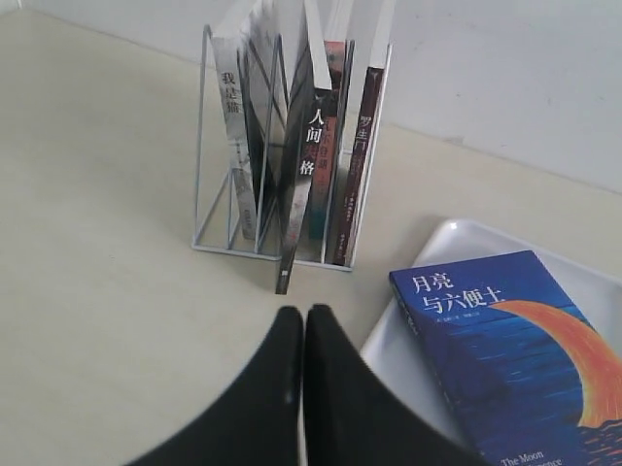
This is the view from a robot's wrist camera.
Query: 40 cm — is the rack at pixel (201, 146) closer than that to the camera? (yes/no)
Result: No
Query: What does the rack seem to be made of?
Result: Metal wire
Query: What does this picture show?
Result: It shows several books standing in a wire rack and another book lying in a white tray, with dark gripper fingers at the bottom edge.
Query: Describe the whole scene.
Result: A pale, plain surface holds a wire rack with a few books standing upright, their spines printed with Chinese characters. To the right, a book with a dark blue cover and an orange crescent lies in a white tray. The dark fingers of a gripper reach in from the bottom, and a plain light wall is behind.
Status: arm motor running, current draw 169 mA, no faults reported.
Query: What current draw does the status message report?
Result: 169 mA
